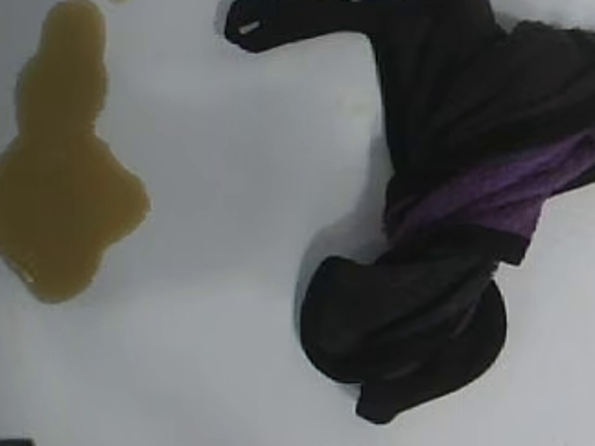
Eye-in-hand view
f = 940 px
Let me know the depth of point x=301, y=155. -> around 28.1 cm
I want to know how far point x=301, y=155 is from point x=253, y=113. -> around 1.9 cm
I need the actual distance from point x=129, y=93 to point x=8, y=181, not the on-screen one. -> around 4.7 cm
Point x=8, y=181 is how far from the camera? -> around 29.7 cm
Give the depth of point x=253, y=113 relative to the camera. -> around 28.3 cm
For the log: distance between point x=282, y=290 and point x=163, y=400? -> around 5.1 cm
